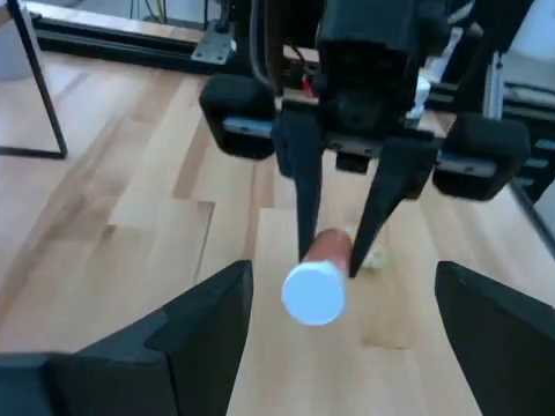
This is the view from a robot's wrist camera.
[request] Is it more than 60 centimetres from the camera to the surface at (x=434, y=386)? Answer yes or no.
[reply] no
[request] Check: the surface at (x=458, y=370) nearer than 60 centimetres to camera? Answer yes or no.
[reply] yes
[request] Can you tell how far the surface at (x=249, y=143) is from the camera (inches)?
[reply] roughly 10.3 inches
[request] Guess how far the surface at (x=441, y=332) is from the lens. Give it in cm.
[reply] roughly 29.5 centimetres
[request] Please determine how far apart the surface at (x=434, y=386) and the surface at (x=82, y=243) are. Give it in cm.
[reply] roughly 29.9 centimetres
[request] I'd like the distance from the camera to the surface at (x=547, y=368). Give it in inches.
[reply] roughly 2.3 inches
